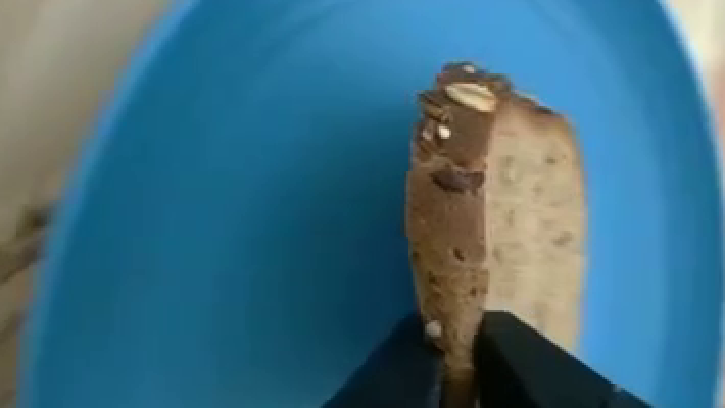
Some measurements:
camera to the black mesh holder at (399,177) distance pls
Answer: I can't find the black mesh holder in this picture.
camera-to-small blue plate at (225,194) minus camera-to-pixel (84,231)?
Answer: 0.029 m.
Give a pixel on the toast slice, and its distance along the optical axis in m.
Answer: (468,233), 0.090 m
